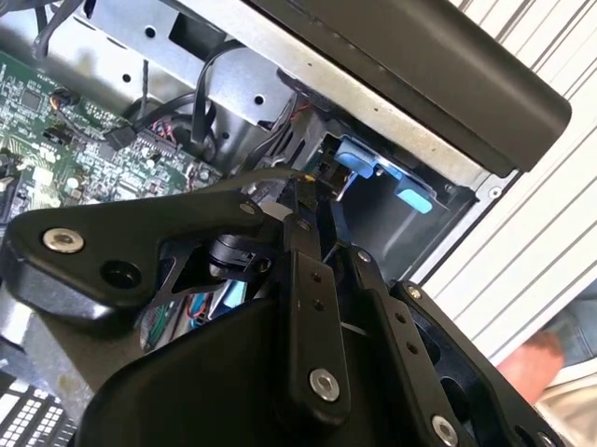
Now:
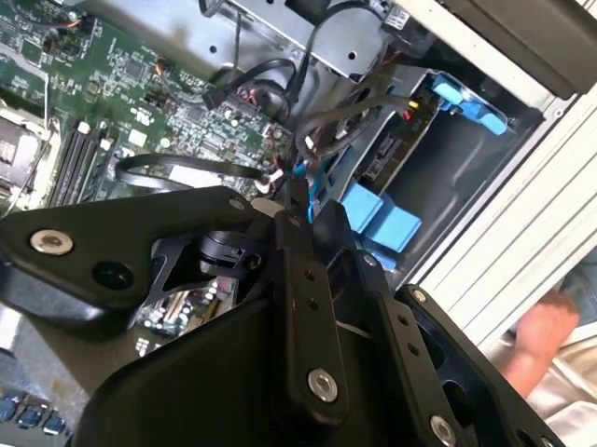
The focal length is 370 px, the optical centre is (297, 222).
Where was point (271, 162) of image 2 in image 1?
hidden
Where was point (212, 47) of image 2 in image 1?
[125, 76]
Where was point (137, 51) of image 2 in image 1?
[33, 80]
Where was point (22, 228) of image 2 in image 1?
on the gripper
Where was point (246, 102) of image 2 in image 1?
[164, 140]
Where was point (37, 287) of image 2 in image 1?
on the gripper
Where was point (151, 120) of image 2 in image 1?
[57, 157]
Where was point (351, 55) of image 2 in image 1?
[258, 99]
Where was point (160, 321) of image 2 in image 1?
hidden
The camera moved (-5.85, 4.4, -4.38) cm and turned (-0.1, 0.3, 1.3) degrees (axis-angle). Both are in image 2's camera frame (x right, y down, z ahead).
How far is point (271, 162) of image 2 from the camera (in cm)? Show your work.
Match in image 1: hidden, so can't triangulate
Depth by eye ≈ 34.8 cm
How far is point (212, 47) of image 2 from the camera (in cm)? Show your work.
Match in image 1: (125, 76)
Lens distortion: small
With the camera's turn undone = (125, 76) rotated by (0.1, -0.3, -1.3) degrees = (119, 79)
Parallax in x = 119 - 212 = -93 px
Pixels from centre = 119 - 297 = -178 px
Depth = (focal length × move right - pixels from centre × move ahead) / parallax = (370 × (-5.85) - (-178) × (-4.38)) / (-93) = (-2164.5 - 779.64) / (-93) = -2944.14 / (-93) = 31.7 cm
